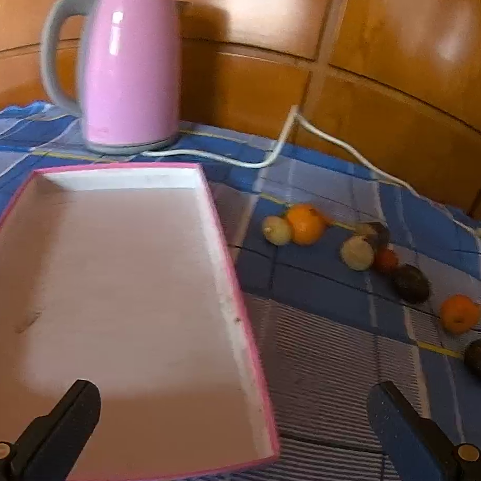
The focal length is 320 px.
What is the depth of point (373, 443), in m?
0.172
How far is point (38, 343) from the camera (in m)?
0.180
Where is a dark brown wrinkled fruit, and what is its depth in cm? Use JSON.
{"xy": [411, 283], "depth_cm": 27.8}
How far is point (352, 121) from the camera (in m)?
0.475
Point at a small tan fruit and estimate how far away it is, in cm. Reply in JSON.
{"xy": [355, 252], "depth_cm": 29.4}
